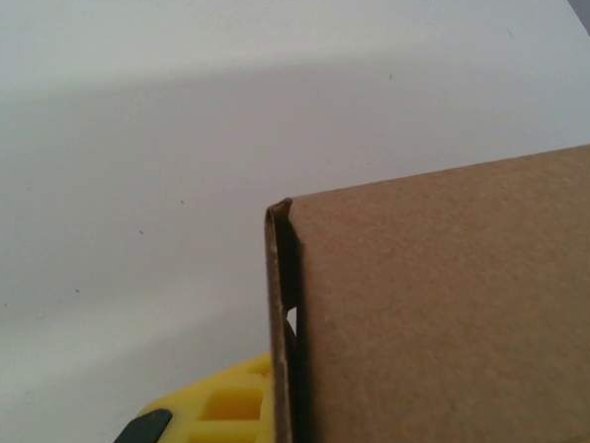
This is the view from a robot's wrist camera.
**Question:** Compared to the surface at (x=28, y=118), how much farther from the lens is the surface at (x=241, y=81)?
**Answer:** 6.2cm

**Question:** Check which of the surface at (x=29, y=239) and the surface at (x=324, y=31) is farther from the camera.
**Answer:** the surface at (x=324, y=31)

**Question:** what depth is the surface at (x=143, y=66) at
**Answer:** 27.6cm

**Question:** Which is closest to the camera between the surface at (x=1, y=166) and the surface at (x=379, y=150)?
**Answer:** the surface at (x=1, y=166)

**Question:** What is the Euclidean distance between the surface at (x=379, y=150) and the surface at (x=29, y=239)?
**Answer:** 25.4cm

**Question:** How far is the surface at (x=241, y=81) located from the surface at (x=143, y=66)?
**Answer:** 7.1cm

